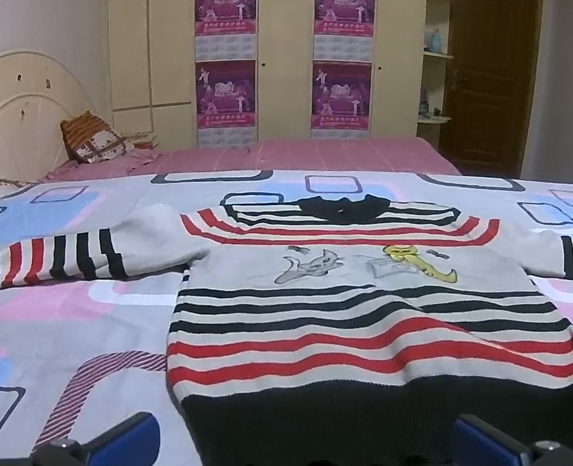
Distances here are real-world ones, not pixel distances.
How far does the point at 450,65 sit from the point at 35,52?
8.724 feet

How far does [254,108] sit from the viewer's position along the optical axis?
2920 millimetres

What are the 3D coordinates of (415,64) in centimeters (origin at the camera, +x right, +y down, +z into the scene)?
(85.4, -117.5, 288.2)

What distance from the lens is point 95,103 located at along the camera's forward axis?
242.9 centimetres

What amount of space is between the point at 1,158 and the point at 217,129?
1694 mm

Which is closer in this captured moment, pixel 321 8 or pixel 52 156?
pixel 52 156

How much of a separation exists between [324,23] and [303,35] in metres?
0.157

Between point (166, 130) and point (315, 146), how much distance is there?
1.075 m

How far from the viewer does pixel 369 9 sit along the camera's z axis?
8.933ft

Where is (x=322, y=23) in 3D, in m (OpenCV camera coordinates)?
(0.218, -1.380, 2.755)

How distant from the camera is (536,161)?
10.406 ft

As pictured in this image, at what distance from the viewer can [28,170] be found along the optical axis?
63.75 inches

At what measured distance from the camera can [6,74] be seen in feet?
4.469

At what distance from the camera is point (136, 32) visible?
2565 millimetres

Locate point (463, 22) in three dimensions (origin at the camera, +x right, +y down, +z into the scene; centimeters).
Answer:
(123.9, -158.5, 289.5)

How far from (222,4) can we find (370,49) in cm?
99.0

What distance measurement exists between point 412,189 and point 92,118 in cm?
202.5

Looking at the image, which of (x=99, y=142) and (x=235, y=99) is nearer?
(x=99, y=142)

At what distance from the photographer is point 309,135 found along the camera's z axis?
302.6cm

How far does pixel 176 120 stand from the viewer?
9.350 feet

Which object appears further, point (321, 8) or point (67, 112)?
point (321, 8)
